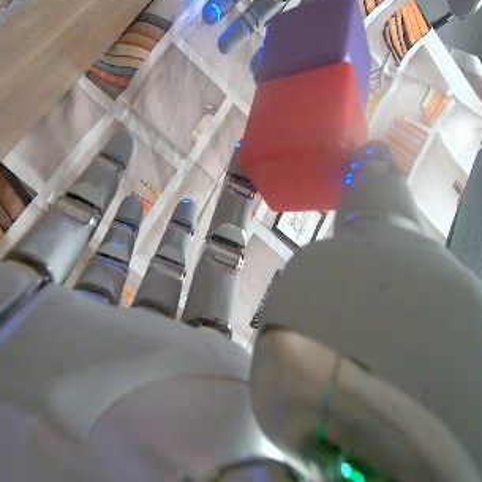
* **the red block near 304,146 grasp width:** 44 mm.
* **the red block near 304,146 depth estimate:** 124 mm.
